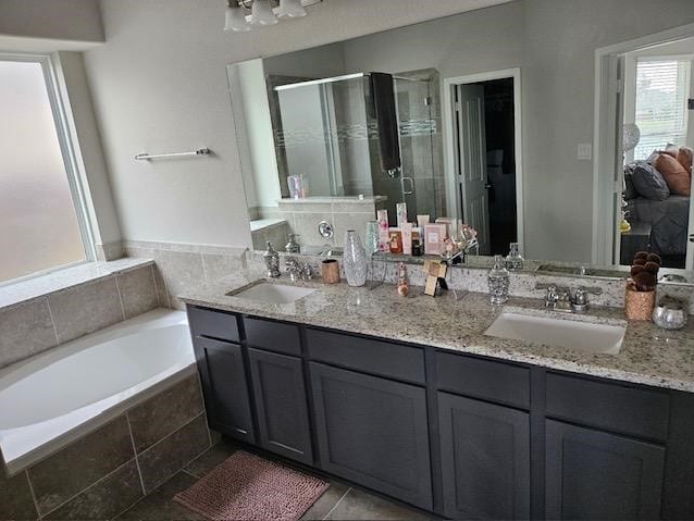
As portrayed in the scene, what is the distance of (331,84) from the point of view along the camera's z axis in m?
2.44

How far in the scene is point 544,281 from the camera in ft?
6.73

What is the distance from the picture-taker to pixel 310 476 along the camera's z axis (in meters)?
2.39

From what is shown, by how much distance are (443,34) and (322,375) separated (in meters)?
1.50

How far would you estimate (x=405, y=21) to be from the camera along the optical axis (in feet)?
7.01

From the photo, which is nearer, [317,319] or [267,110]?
[317,319]

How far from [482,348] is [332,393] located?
73 centimetres

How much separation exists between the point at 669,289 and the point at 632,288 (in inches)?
6.1

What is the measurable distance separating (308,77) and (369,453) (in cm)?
176

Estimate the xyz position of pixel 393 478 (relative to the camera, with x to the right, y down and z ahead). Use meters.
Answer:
(0.19, 0.88, 2.04)

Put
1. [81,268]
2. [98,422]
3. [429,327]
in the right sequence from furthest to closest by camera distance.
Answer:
[81,268]
[98,422]
[429,327]

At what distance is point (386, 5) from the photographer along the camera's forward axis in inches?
85.0

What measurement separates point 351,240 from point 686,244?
4.36 feet

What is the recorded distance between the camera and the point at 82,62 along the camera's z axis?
11.0 ft

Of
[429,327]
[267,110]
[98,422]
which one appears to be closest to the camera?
[429,327]

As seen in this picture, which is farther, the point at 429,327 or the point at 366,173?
the point at 366,173

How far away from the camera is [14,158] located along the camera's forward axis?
3.18m

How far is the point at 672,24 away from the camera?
66.1 inches

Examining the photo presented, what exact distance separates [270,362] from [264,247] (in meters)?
0.83

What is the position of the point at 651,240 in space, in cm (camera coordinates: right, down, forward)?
(114, -7, 189)

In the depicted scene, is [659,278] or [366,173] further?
[366,173]

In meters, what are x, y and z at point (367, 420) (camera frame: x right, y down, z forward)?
(0.08, 0.64, 2.04)

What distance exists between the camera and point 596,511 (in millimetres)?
1604
